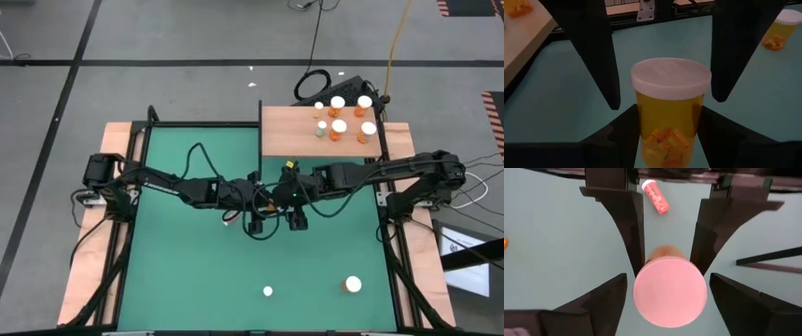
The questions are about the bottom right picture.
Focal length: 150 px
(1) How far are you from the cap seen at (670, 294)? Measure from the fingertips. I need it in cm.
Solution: 2.2
